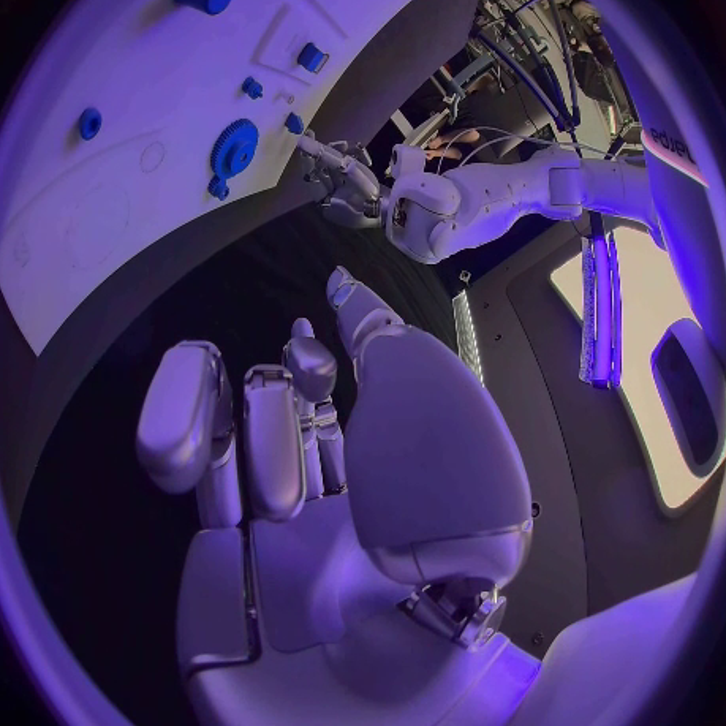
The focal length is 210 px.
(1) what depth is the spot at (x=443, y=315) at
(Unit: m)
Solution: 2.454 meters
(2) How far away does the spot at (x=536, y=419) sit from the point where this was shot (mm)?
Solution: 1239 millimeters
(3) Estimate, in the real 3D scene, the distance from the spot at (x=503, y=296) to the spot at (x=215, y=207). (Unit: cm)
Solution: 274.3 centimeters
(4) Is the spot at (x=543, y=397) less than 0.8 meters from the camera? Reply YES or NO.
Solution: NO
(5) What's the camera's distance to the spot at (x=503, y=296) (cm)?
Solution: 217.1 centimeters
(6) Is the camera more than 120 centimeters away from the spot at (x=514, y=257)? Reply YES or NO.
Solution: YES
